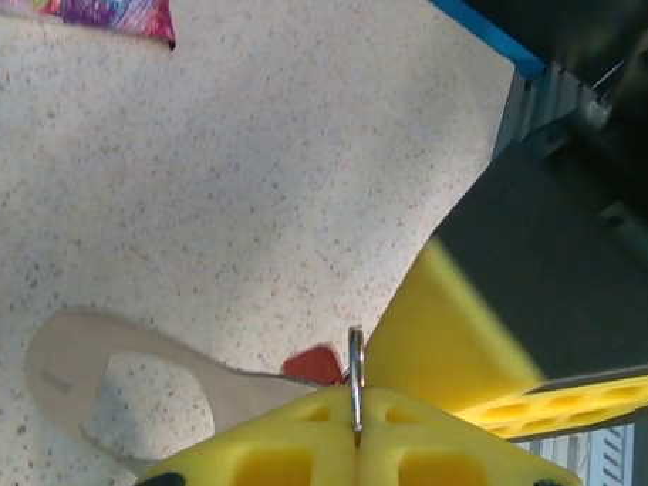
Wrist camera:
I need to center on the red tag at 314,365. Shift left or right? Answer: Left
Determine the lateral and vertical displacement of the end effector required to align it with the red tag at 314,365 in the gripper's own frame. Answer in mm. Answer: 26 mm to the left and 155 mm down
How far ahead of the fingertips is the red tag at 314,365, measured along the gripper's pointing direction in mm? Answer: 183 mm
